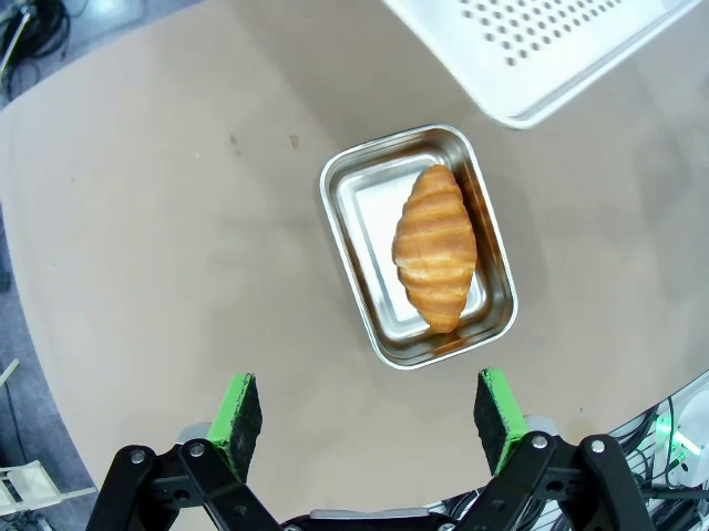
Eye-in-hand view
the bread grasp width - 69 mm
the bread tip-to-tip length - 129 mm
